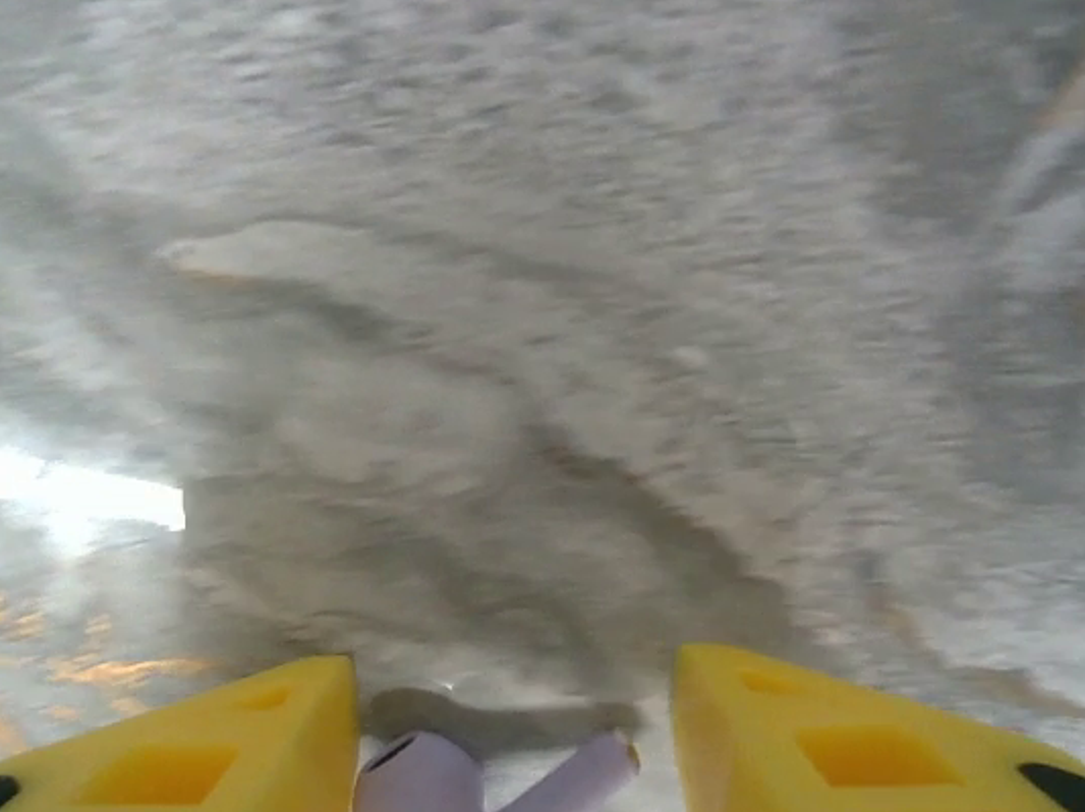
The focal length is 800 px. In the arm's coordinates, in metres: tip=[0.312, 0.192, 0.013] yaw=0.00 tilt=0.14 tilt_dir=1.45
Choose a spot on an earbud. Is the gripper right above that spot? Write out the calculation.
Earbud: pixel (418, 796)
Where the gripper would land: (514, 683)
Gap right in the picture: about -0.012 m
Gap up in the picture: about -0.011 m
Picture right, in the arm's axes = (cos(yaw), sin(yaw)) = (cos(0.00), sin(0.00)) = (1.000, 0.000)
Picture up, in the arm's axes = (-sin(yaw), cos(yaw)) = (0.000, 1.000)
Move = gap right * picture right + gap up * picture up = -0.012 * (1.000, 0.000) + (-0.011) * (0.000, 1.000) = (-0.012, -0.011) m
Goal = tip + move = (0.312, 0.192) + (-0.012, -0.011) = (0.300, 0.181) m
Length of the move = sqrt((-0.012)^2 + (-0.011)^2) = 0.016 m
Lined up (within 0.02 m)? 0.016 < 0.02, so yes
